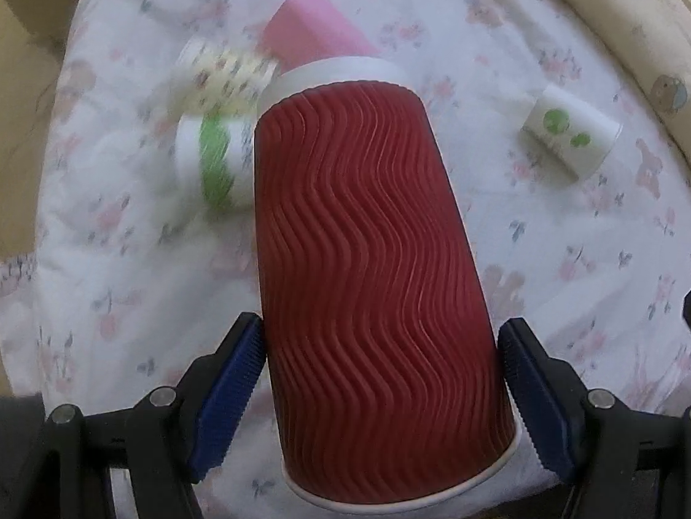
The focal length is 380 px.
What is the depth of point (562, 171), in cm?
34.2
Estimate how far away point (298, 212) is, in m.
0.101
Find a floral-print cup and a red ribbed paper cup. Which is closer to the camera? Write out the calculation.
Floral-print cup: pixel (223, 75), depth ≈ 23.3 cm
Red ribbed paper cup: pixel (373, 272), depth ≈ 9.3 cm
Depths: 9.3 < 23.3
Closer: red ribbed paper cup
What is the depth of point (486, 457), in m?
0.082
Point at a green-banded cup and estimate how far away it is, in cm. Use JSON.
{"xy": [214, 161], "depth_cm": 21.3}
